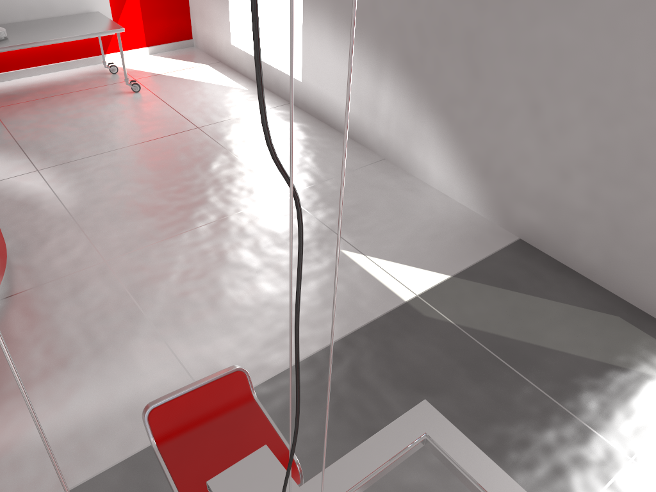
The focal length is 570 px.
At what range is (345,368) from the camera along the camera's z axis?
3.21 meters

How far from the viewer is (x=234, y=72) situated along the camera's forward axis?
6.79 meters

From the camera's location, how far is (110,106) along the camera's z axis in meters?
5.87

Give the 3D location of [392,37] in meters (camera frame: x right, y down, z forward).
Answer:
(0.52, -1.69, 4.61)

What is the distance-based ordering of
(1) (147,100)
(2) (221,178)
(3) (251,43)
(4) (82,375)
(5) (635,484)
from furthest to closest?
(3) (251,43) → (1) (147,100) → (2) (221,178) → (4) (82,375) → (5) (635,484)

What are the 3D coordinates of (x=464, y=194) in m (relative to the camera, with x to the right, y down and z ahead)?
(1.10, -0.42, 4.59)

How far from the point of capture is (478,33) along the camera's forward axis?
3.95 m

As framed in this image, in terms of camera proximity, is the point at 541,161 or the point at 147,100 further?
the point at 147,100

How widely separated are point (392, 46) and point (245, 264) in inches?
86.6

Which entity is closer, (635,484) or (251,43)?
(635,484)

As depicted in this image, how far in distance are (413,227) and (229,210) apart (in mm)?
1436

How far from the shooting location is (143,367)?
3.16 meters

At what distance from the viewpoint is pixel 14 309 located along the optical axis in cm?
347

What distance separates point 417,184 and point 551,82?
149 cm

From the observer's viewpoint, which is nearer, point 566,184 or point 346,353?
point 346,353

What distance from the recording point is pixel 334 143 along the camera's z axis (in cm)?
541

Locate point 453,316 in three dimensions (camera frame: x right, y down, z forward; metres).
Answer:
(0.79, 0.44, 3.59)

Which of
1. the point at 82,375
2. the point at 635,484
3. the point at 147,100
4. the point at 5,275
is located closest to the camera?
the point at 635,484

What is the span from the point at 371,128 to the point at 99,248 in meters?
2.59

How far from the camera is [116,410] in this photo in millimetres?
2923

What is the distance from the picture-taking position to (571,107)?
142 inches

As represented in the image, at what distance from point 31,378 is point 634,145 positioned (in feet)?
12.1

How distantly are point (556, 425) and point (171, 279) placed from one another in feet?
8.10
